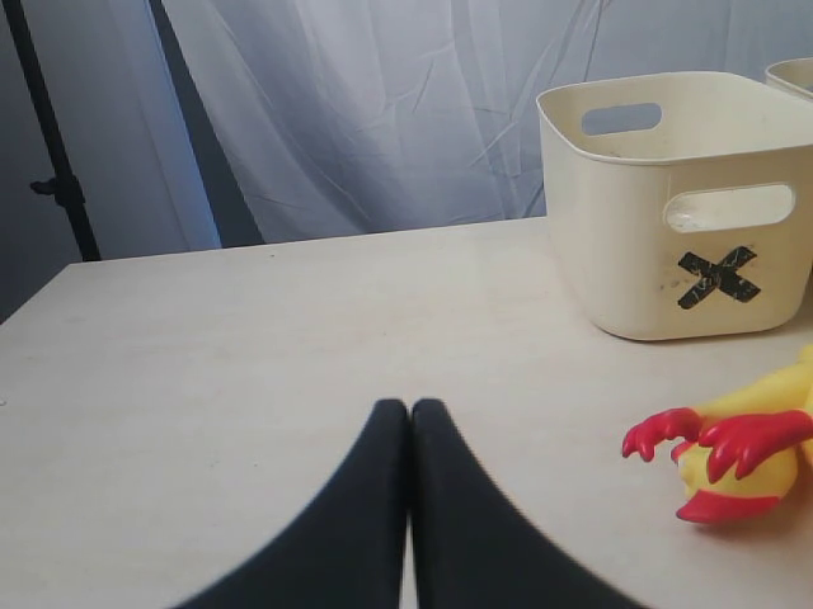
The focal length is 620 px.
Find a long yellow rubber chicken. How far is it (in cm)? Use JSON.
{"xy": [738, 459], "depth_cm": 24.5}
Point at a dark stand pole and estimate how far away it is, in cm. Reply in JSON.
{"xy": [64, 187], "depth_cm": 77.6}
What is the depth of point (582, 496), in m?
0.347
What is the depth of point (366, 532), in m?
0.073
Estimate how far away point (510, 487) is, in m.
0.359
